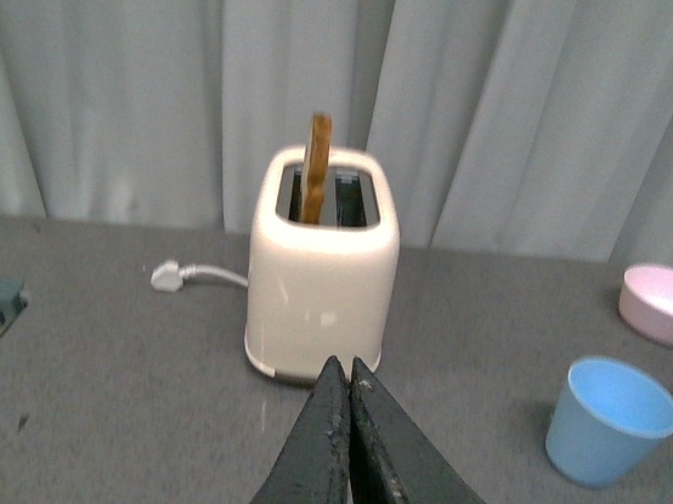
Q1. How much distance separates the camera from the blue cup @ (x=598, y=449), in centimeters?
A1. 36.6 centimeters, roughly.

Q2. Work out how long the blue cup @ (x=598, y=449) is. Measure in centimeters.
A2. Estimated 10.4 centimeters.

